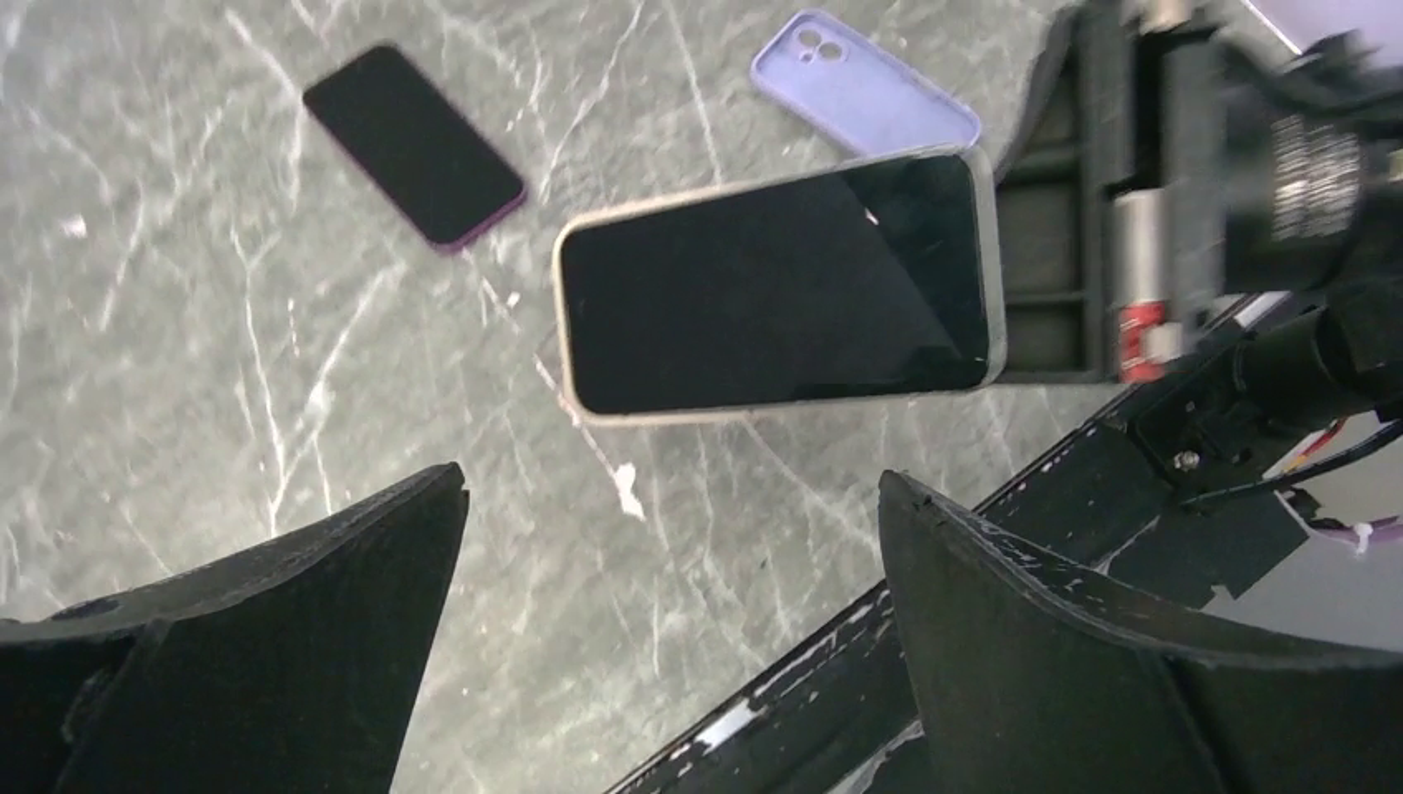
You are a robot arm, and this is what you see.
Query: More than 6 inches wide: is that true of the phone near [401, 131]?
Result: no
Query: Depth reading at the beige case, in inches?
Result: 10.0 inches
